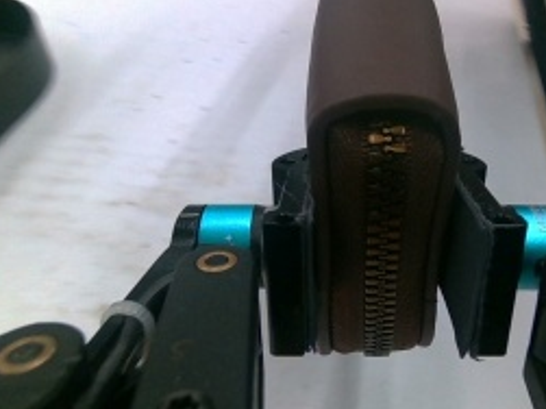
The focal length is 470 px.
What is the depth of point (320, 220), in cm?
8.4
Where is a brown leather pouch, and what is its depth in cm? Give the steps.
Location: (381, 112)
Endpoints: (307, 138), (457, 138)
Span in pixels = 457 - 307 = 150 px
True span ~ 2.5 cm
Depth = focal length * true span / span in pixels = 470 * 2.5 / 150 = 7.8 cm
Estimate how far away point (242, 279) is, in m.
0.07
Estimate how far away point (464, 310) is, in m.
0.08
